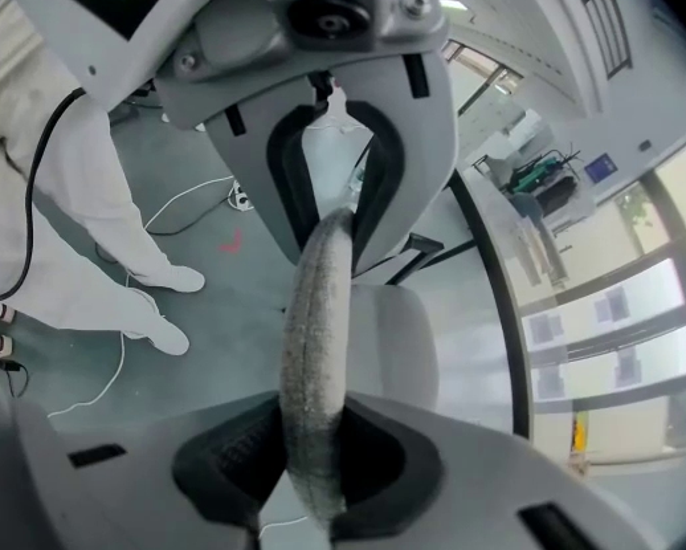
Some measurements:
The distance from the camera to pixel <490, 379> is 149.3 cm.
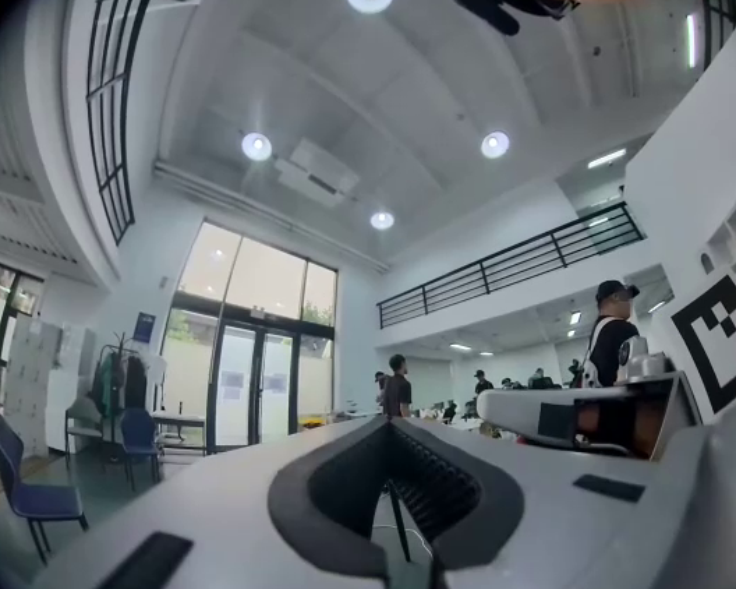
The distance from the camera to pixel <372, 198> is 558.4 cm.
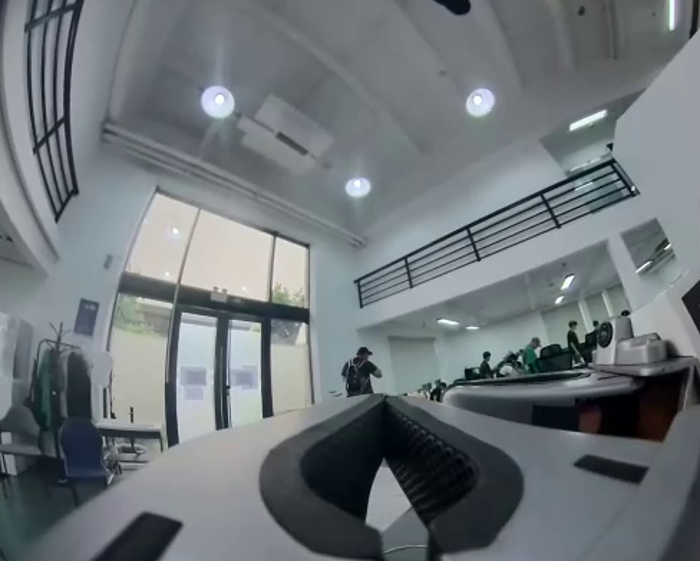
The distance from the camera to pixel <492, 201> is 376.8 cm.
